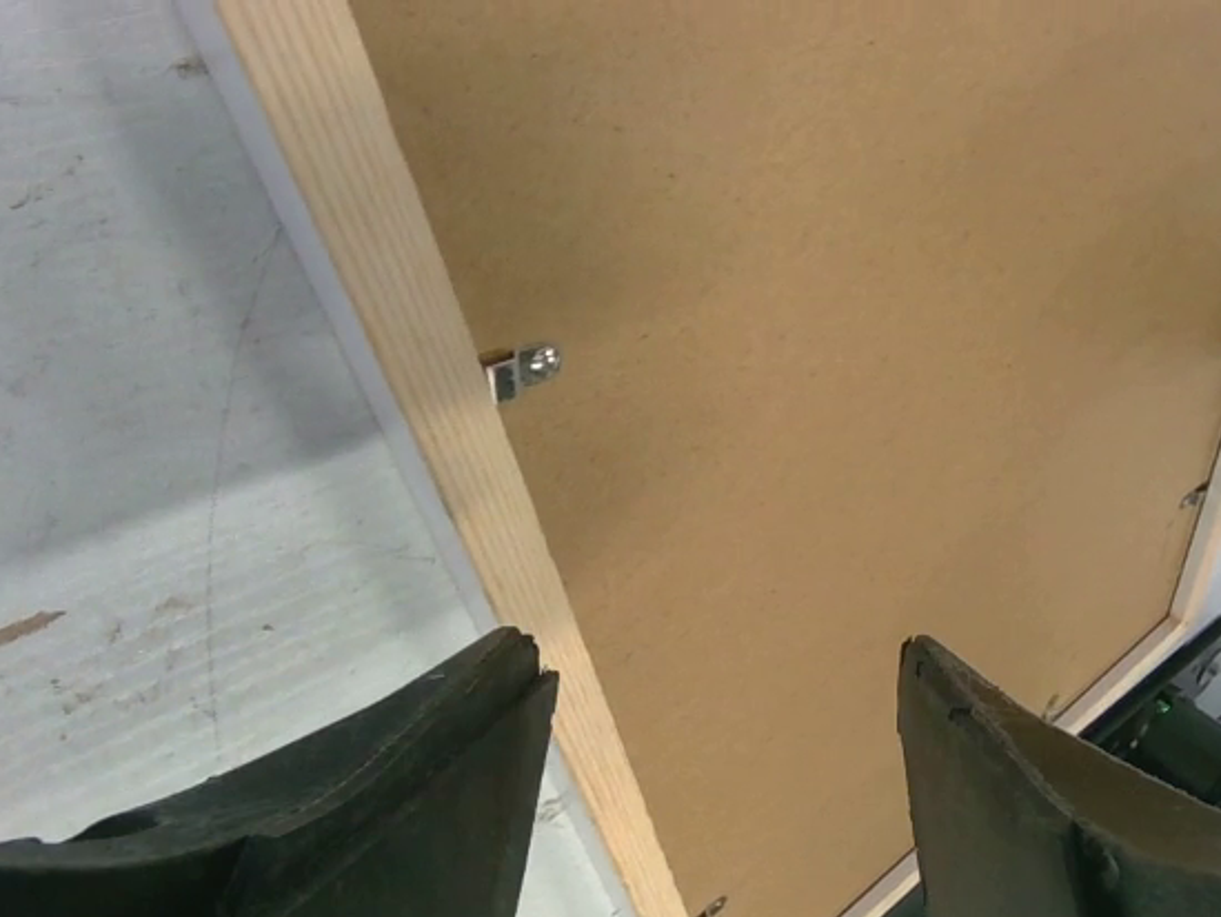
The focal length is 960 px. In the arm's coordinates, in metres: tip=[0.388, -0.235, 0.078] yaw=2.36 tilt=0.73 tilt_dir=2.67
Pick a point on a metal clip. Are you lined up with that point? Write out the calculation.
Metal clip: at (522, 367)
Spot straight below the gripper: (523, 482)
Offset right in the picture ≈ 0.003 m
Offset up in the picture ≈ 0.024 m
Picture right, in the arm's axes = (cos(yaw), sin(yaw)) = (cos(2.36), sin(2.36)) = (-0.710, 0.704)
Picture up, in the arm's axes = (-sin(yaw), cos(yaw)) = (-0.704, -0.710)
Move = offset right × picture right + offset up × picture up = 0.003 × (-0.710, 0.704) + 0.024 × (-0.704, -0.710) = (-0.019, -0.015) m
Goal = tip + move = (0.388, -0.235) + (-0.019, -0.015) = (0.369, -0.250) m
Distance to move = √((-0.019)² + (-0.015)²) = 0.024 m
Lined up (within 0.02 m)? 0.024 ≥ 0.02, so no
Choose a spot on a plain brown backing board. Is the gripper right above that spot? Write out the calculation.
Plain brown backing board: at (875, 232)
Spot straight below the gripper: (523, 482)
Offset right in the picture ≈ 0.094 m
Offset up in the picture ≈ 0.026 m
Picture right, in the arm's axes = (cos(yaw), sin(yaw)) = (cos(2.36), sin(2.36)) = (-0.710, 0.704)
Picture up, in the arm's axes = (-sin(yaw), cos(yaw)) = (-0.704, -0.710)
Move = offset right × picture right + offset up × picture up = 0.094 × (-0.710, 0.704) + 0.026 × (-0.704, -0.710) = (-0.085, 0.048) m
Goal = tip + move = (0.388, -0.235) + (-0.085, 0.048) = (0.303, -0.187) m
Distance to move = √((-0.085)² + 0.048²) = 0.098 m
Lined up (within 0.02 m)? 0.098 ≥ 0.02, so no
